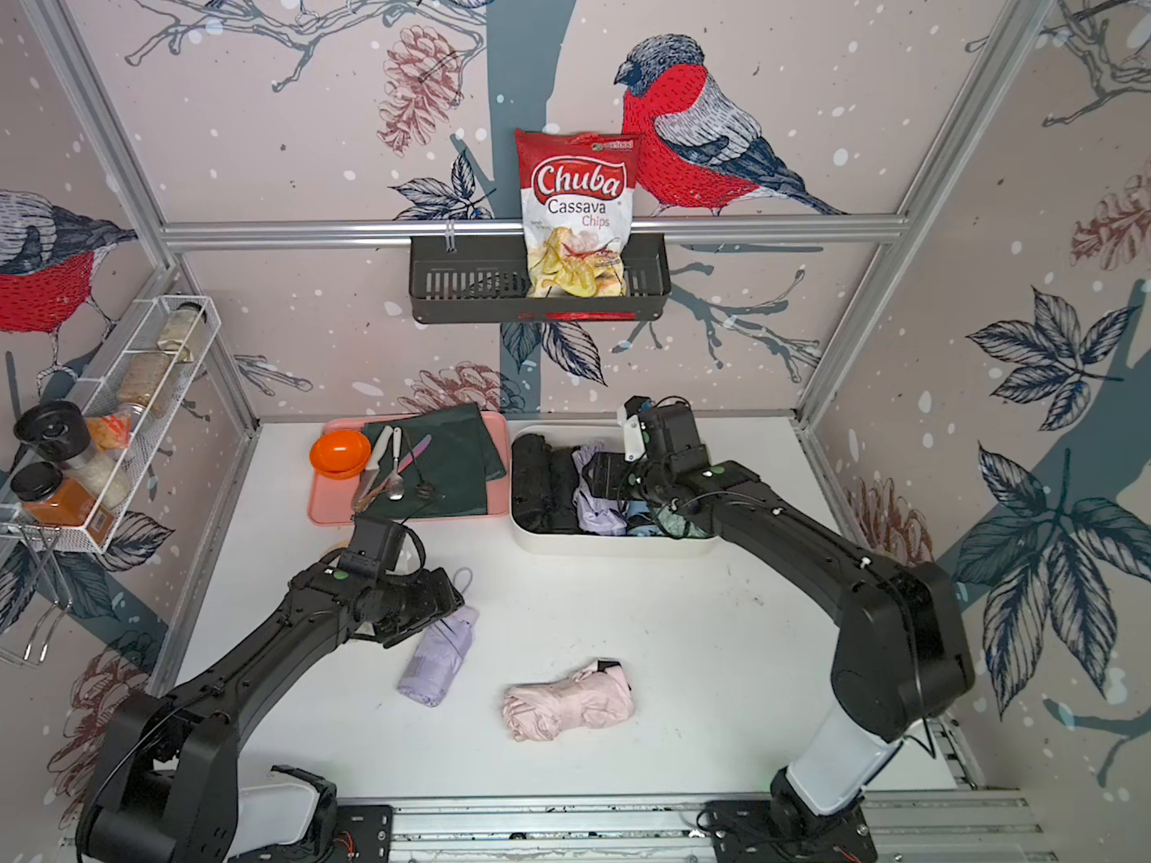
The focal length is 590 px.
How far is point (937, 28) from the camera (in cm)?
76.3
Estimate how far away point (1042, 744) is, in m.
0.745
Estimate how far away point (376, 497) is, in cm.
110.1
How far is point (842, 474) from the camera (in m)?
1.172
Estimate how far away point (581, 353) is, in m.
1.195
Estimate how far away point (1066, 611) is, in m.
0.711
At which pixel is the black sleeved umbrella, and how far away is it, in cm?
(530, 453), 104.0 cm
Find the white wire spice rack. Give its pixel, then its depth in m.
(87, 481), 0.670 m
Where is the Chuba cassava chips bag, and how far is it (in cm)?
(578, 191), 82.8 cm
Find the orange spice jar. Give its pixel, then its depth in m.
(45, 497), 0.604 m
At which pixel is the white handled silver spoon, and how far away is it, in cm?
(395, 486), 111.8 cm
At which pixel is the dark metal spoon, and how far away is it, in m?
(424, 489), 1.094 m
